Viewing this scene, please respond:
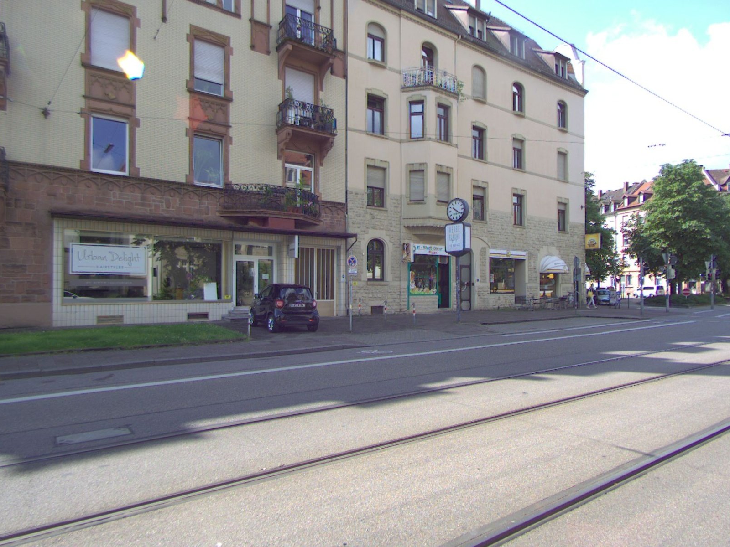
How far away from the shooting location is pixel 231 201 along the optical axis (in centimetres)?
1770

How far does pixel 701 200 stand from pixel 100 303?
50.1m

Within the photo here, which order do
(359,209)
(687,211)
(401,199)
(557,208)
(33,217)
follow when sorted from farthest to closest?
(687,211) → (557,208) → (401,199) → (359,209) → (33,217)

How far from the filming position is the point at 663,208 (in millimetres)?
45848

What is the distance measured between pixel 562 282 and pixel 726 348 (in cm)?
2161

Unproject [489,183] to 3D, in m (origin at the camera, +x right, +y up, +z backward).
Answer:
(7.51, 5.26, -27.58)

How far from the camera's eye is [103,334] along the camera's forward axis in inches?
423

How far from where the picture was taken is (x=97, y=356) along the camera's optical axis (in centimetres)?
922

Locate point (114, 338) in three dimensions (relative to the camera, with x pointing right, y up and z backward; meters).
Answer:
(-5.97, -1.50, -10.45)

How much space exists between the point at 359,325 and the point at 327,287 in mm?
4970

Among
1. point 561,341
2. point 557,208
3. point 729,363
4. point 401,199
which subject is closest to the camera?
point 729,363

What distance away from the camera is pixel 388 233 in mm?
22649

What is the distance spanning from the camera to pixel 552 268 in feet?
97.9

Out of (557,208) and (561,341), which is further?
(557,208)

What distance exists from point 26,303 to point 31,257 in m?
1.40

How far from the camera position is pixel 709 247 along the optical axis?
43.3 meters

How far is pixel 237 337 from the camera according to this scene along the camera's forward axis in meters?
12.2

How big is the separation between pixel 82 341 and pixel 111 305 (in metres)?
5.72

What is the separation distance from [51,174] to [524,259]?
25.6 m

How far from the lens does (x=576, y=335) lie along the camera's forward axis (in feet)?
47.3

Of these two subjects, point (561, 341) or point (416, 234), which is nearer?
point (561, 341)

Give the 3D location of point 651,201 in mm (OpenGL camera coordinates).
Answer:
(28633, 6904, -46425)
